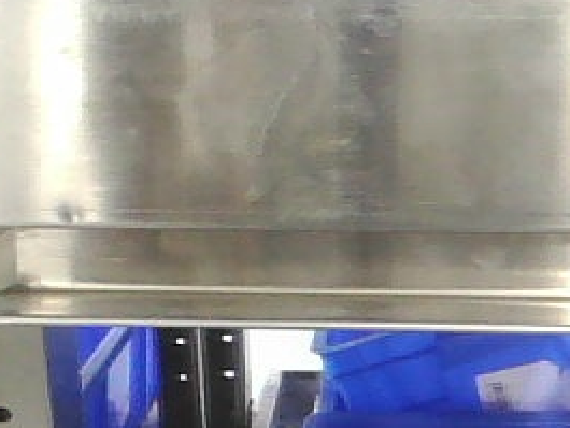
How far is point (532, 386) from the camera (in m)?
0.942
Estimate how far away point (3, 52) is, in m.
0.297
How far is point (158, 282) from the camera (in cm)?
34.3
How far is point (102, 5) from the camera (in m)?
0.293
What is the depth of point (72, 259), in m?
0.343
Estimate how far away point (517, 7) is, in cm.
28.4
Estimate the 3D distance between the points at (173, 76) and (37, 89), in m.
0.039
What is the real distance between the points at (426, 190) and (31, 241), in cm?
13.1
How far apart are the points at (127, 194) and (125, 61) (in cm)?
3.8
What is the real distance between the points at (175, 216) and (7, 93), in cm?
5.8
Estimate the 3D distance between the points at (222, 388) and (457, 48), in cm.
103.1
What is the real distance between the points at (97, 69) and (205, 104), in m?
0.032
